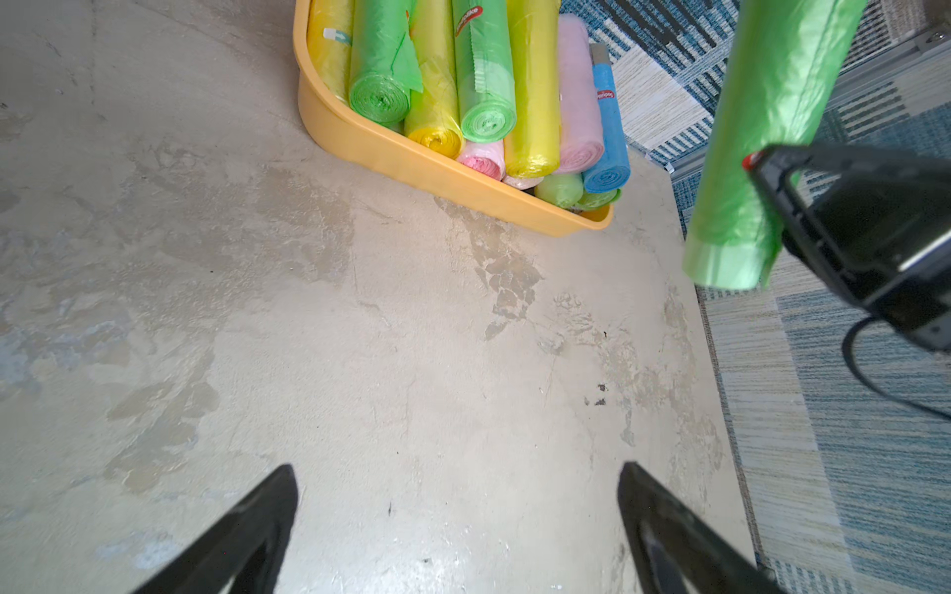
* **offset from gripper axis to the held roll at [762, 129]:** right by 15.1 cm, up by 8.0 cm
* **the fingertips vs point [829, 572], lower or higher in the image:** higher
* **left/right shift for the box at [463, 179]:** right by 0.3 cm
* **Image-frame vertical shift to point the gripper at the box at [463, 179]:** up
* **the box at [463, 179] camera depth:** 27.2 cm
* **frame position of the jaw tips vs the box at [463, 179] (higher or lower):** lower
